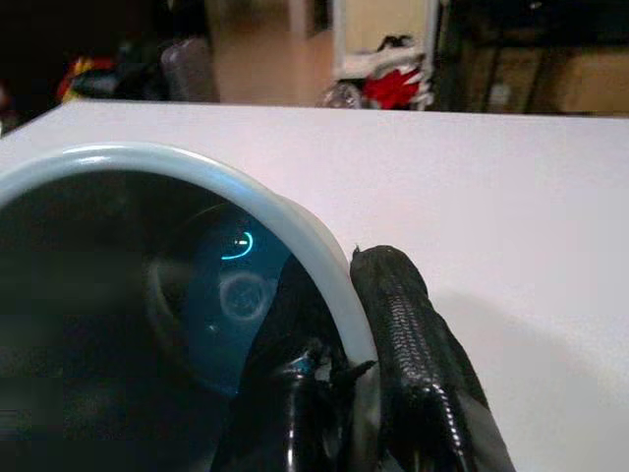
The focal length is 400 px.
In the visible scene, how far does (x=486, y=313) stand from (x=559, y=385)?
55 millimetres

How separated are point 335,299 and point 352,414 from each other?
0.017 m

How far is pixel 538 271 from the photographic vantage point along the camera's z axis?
0.906 ft

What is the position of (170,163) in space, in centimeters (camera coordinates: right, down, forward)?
(-2.2, -1.1, 6.1)

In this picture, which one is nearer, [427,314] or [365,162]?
[427,314]

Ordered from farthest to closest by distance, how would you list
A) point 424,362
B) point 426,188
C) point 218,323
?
point 426,188 > point 218,323 > point 424,362

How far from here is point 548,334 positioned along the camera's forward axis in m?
0.235

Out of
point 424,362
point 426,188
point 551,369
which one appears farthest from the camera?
point 426,188

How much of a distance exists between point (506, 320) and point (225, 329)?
0.619ft

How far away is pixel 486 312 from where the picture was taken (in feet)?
0.822

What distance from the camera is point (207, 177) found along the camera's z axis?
0.061 meters

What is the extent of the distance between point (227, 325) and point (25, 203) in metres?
0.075

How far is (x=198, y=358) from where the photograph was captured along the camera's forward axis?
0.428 ft

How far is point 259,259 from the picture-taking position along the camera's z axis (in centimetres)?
12.2

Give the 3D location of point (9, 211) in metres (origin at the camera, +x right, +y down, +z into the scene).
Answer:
(-0.050, -0.003, 0.065)

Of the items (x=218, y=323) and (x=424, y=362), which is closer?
(x=424, y=362)

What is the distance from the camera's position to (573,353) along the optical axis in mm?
225

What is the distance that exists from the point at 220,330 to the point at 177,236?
1.32 inches

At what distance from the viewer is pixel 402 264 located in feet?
0.238

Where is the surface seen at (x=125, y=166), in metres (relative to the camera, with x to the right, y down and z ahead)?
(-0.030, -0.010, 0.062)

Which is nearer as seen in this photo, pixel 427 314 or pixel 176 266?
pixel 427 314

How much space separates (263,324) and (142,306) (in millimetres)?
81

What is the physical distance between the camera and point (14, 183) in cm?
6.2
